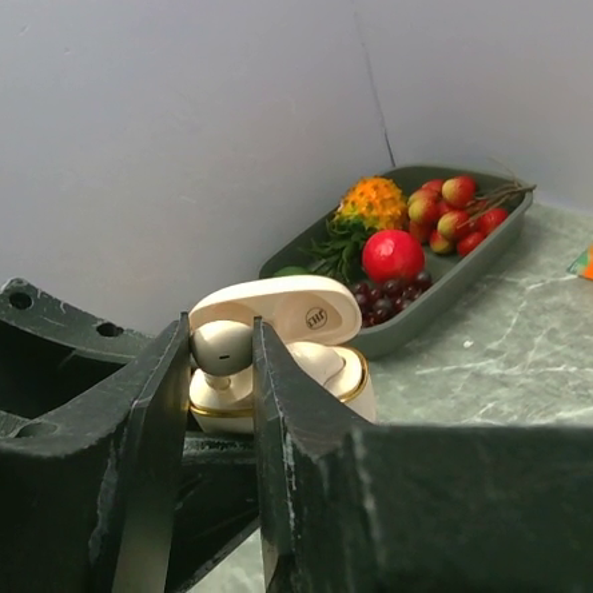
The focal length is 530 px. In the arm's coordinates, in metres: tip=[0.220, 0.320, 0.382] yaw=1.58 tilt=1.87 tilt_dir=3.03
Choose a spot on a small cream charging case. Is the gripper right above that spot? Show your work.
Small cream charging case: at (311, 309)
Where the gripper would land: (239, 370)
Offset right in the image ≈ 0.026 m
Offset up in the image ≈ 0.007 m
Image right, in the arm's axes = (cos(yaw), sin(yaw)) = (cos(1.58), sin(1.58)) = (-0.009, 1.000)
Image up, in the arm's axes = (-sin(yaw), cos(yaw)) = (-1.000, -0.009)
Move = offset right * image right + offset up * image up = 0.026 * (-0.009, 1.000) + 0.007 * (-1.000, -0.009) = (-0.007, 0.026) m
Goal = tip + move = (0.220, 0.320) + (-0.007, 0.026) = (0.213, 0.346) m
Distance to move = sqrt((-0.007)^2 + 0.026^2) = 0.027 m
Lined up (within 0.02 m)? 0.027 >= 0.02, so no
